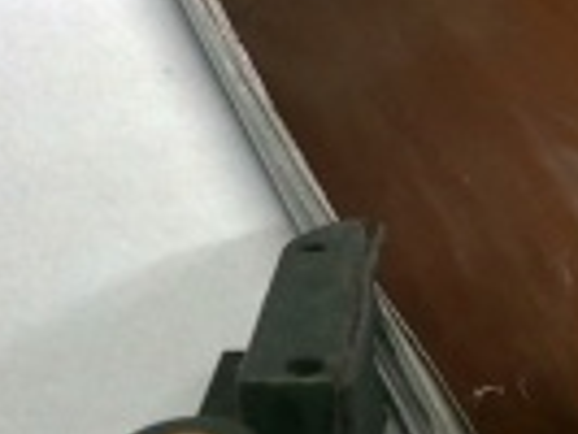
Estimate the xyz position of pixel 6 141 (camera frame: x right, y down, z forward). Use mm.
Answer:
(-37, -10, 133)

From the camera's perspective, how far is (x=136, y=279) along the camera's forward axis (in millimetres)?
128

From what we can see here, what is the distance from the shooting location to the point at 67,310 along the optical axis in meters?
0.124

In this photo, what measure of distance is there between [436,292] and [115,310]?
0.044 m

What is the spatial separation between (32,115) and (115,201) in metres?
0.018

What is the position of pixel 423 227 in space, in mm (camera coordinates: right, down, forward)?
(16, 1, 111)

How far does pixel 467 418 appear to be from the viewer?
100 mm

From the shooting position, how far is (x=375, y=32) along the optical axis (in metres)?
0.129

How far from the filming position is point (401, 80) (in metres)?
0.125

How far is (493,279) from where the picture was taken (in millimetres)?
111

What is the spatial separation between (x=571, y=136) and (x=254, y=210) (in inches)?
2.07

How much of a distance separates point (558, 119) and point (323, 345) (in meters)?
0.077

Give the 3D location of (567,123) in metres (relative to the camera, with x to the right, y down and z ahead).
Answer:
(0.041, -0.014, 0.135)

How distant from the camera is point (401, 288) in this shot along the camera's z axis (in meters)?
0.104

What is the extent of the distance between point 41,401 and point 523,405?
5.7 centimetres

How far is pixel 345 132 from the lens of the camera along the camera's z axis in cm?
11.5

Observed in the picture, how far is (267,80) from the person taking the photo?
0.372 feet
